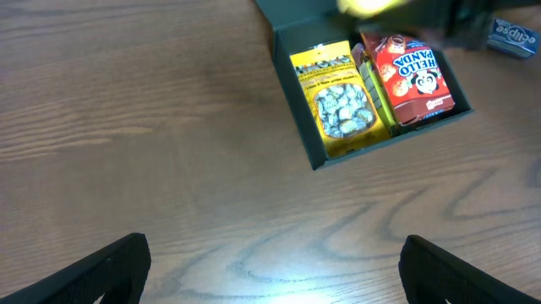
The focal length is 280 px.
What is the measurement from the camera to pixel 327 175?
39.5 centimetres

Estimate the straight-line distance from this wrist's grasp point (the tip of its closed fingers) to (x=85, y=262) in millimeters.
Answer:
54

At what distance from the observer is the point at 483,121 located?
417 millimetres

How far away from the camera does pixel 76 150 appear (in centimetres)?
39.1

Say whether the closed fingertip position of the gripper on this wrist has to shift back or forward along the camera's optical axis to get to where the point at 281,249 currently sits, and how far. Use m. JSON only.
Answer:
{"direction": "forward", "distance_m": 0.278}

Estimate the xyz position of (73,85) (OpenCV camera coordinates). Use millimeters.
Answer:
(-299, -101, 409)

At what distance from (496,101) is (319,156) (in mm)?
313

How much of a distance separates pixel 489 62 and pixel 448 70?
15.8cm

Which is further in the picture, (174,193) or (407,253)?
(174,193)

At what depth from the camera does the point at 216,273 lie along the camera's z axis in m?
0.37

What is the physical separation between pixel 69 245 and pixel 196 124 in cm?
23.6

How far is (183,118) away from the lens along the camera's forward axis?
1.324 feet

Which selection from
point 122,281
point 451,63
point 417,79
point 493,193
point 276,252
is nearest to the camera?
point 122,281

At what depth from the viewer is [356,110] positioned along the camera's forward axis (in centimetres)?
37.7

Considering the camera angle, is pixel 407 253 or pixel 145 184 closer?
pixel 407 253

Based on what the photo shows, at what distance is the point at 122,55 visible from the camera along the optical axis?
1.378ft

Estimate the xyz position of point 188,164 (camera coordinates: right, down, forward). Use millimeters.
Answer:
(-119, 16, 392)

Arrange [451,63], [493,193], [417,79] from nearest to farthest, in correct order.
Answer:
[417,79]
[493,193]
[451,63]

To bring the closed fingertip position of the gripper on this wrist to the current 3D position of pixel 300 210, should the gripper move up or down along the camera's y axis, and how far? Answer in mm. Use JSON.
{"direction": "down", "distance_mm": 47}

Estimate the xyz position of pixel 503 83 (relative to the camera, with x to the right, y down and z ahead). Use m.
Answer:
(0.366, -0.110, 0.430)

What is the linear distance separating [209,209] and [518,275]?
439mm

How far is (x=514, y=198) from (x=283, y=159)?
34.3 cm

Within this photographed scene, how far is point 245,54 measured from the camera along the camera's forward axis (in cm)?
42.6

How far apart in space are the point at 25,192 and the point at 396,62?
0.53m

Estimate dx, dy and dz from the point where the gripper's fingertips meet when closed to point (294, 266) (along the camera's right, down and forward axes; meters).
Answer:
(0.031, 0.120, 0.275)

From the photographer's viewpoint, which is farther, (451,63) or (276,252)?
(451,63)

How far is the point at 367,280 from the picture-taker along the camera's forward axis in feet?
1.21
